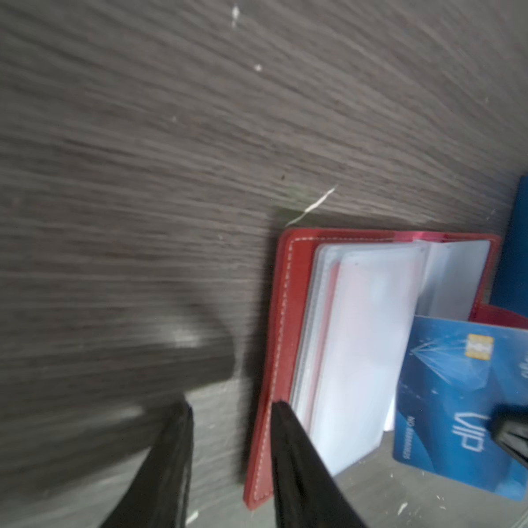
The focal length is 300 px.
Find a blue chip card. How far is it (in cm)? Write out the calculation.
Location: (475, 367)
Edges: (449, 478), (493, 326)
Size in the image = √((493 - 449)² + (478 - 326)²) = 158 px
Physical size ≈ 7.2 cm
Depth = focal length × physical size / size in the image = 300 × 7.2 / 158 = 13.7 cm
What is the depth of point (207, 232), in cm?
8.4
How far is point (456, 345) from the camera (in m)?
0.128
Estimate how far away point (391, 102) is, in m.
0.106
